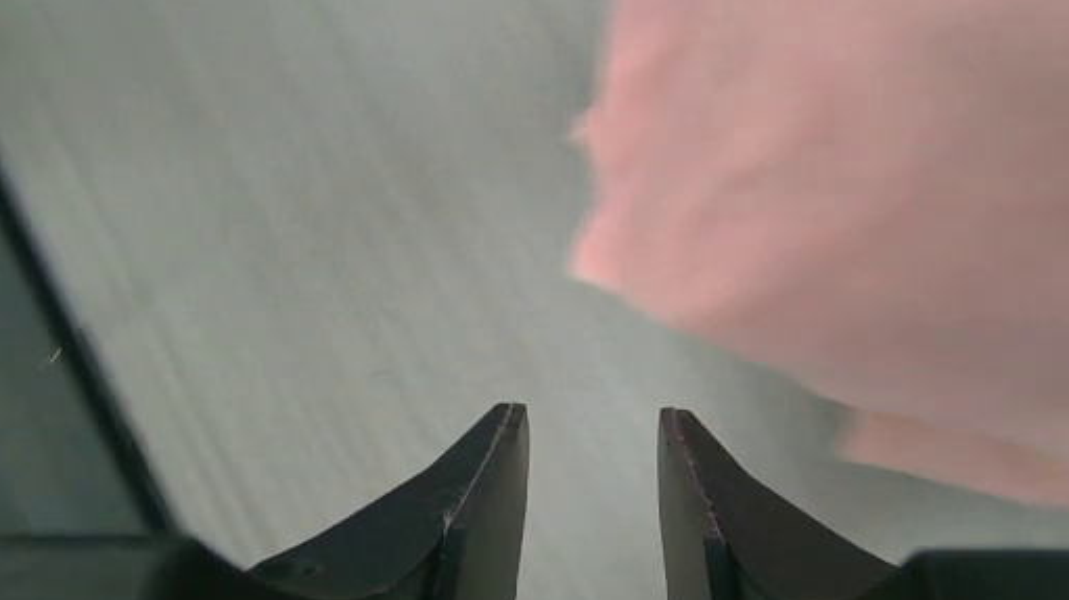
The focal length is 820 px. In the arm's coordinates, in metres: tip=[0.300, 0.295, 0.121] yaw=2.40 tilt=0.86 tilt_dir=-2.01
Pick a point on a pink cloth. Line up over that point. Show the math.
Pink cloth: at (1049, 187)
Spot straight below the gripper: (699, 369)
Offset right in the picture ≈ 0.086 m
Offset up in the picture ≈ 0.049 m
Picture right, in the arm's axes = (cos(yaw), sin(yaw)) = (cos(2.40), sin(2.40)) = (-0.737, 0.675)
Picture up, in the arm's axes = (-sin(yaw), cos(yaw)) = (-0.675, -0.737)
Move = offset right × picture right + offset up × picture up = 0.086 × (-0.737, 0.675) + 0.049 × (-0.675, -0.737) = (-0.096, 0.022) m
Goal = tip + move = (0.300, 0.295) + (-0.096, 0.022) = (0.204, 0.317) m
Length of the move = √((-0.096)² + 0.022²) = 0.098 m
Lined up already (within 0.02 m)? 0.098 ≥ 0.02, so no
